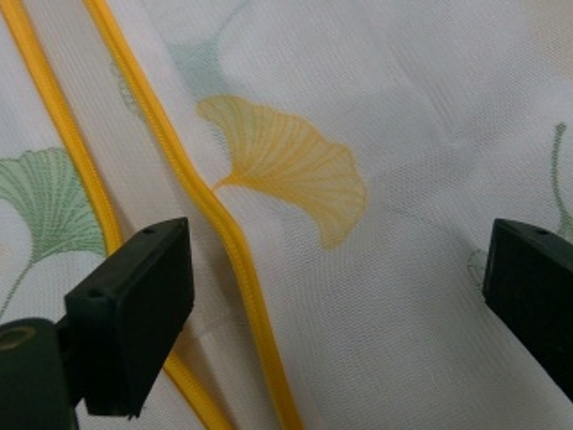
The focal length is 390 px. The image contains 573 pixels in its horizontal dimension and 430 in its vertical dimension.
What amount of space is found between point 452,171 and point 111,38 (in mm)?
106

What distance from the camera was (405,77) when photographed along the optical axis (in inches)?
4.45

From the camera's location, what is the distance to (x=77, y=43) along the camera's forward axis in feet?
0.377

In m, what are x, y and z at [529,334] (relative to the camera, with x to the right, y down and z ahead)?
(0.048, 0.024, 0.075)

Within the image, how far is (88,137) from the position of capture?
11.4 cm

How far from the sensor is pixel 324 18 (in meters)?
0.115

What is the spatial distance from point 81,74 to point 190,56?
0.032 m

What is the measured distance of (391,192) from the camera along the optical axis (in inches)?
4.32

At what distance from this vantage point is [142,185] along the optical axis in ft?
0.369

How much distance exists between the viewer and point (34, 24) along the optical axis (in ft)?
0.380

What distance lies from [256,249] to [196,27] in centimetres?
6.7

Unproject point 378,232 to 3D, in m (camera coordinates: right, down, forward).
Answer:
(0.026, 0.005, 0.109)

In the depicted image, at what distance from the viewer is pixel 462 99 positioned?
0.368 feet

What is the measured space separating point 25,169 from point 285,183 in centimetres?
7.4

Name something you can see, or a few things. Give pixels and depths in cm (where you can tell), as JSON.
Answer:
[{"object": "mesh", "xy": [427, 108]}, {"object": "zipper", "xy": [222, 223], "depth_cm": 11.1}]
